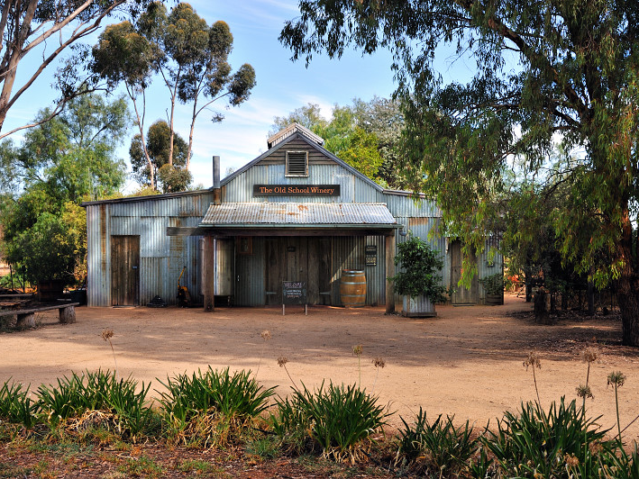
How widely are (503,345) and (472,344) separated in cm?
55

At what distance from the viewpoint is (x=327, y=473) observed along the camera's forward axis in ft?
13.3

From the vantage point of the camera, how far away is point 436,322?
46.7 feet

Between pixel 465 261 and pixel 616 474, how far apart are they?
6656 mm

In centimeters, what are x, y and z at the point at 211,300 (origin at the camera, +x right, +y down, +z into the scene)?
(-322, 181, 1707)

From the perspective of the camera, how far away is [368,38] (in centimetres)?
1022

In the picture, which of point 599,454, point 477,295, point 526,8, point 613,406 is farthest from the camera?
point 477,295

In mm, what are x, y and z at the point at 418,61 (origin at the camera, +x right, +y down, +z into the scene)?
(1763, -3164, 10123)

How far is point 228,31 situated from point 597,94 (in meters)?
32.2

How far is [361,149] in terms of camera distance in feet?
109

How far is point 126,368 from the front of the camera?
8002mm

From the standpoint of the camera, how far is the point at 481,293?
19.1m

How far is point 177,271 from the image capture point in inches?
742

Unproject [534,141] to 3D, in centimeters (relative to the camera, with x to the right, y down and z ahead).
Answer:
(323, -147, 855)

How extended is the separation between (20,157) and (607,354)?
38.0 metres

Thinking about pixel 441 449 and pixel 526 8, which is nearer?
pixel 441 449

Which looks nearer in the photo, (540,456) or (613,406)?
(540,456)

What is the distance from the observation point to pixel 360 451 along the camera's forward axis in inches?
169

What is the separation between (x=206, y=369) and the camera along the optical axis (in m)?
7.80

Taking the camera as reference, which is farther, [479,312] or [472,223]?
[479,312]

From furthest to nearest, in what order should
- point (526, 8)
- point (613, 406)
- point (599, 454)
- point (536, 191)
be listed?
point (536, 191), point (526, 8), point (613, 406), point (599, 454)

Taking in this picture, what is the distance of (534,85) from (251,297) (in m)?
12.5

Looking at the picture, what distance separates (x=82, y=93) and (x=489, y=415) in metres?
20.3
